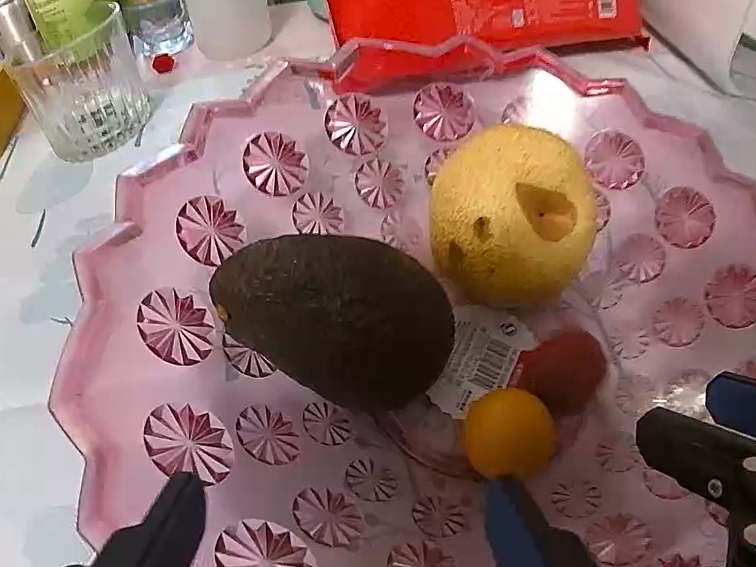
real length of the avocado, in mm?
77 millimetres
How far should the jaws open to grab the avocado, in mm?
51 millimetres
How far from the camera would you say the avocado is, in mm?
147 millimetres
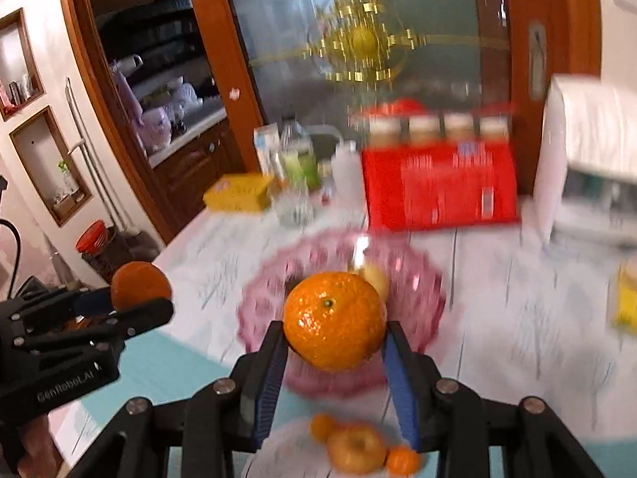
How far should the jaws open to grab the round orange located at (334,314), in mm?
36 millimetres
How far from the camera would you say the pink dish is, in mm?
386 millimetres
